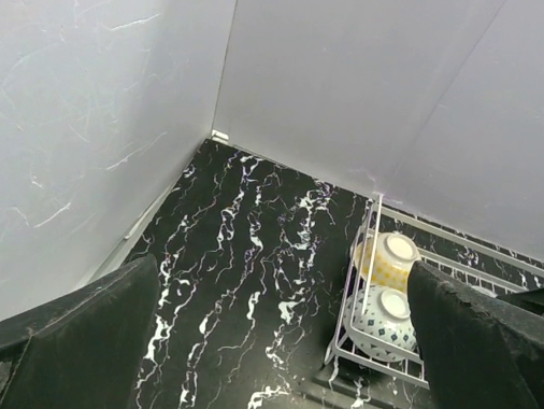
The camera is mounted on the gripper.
The z-distance from the camera to the surface at x=345, y=211 is eighty-five centimetres.
The difference in camera distance, the surface at x=299, y=309 minus the surface at x=84, y=328, is fifty-six centimetres.
Comparing the surface at x=518, y=191 with the surface at x=112, y=249, the nearer to the camera is the surface at x=112, y=249.
Along the camera's viewing axis, the surface at x=352, y=0 is seventy-one centimetres out.
